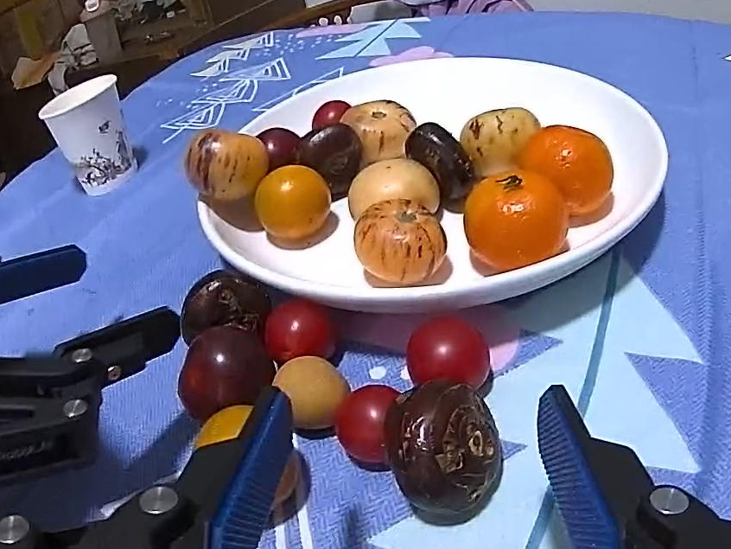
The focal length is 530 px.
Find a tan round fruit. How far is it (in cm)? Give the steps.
Position in the image: (315, 388)
Opposite edges: (297, 357), (330, 426)
Size in pixels = √((330 - 297)² + (426 - 357)²) = 76 px
True size ≈ 2.8 cm
Distance from the camera = focal length × true size / size in pixels = 530 × 2.8 / 76 = 19.5 cm
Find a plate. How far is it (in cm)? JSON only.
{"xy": [445, 92], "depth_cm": 37.2}
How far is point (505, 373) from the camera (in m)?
0.200
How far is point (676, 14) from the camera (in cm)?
112.2
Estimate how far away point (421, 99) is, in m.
0.373
